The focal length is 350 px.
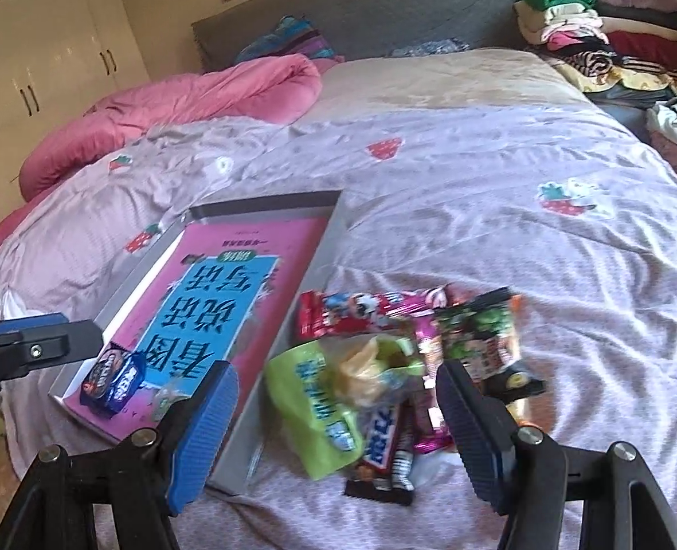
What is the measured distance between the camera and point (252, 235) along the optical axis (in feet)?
1.306

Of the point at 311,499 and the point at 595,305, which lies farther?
the point at 595,305

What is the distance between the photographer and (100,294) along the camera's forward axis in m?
0.402

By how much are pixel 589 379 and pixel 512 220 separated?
17.6 cm

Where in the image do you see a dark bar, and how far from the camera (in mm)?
(383,450), 178 mm

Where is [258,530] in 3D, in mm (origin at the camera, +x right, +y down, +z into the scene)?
(-46, 148, 161)

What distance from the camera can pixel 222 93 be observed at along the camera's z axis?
2.938ft

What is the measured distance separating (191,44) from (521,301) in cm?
293.2

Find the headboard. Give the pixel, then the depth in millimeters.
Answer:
(355,10), 1622 millimeters

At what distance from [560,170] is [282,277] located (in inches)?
13.92

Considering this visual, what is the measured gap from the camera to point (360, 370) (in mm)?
180

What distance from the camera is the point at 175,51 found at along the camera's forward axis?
2200 millimetres

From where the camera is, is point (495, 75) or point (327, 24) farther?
point (327, 24)

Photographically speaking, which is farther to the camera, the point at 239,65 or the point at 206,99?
the point at 239,65

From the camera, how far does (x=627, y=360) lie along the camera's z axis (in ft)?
0.561

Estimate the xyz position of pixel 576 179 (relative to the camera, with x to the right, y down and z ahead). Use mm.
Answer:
(280, -113, 335)

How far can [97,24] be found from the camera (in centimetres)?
176.1

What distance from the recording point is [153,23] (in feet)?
6.721

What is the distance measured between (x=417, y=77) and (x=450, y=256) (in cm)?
99.2
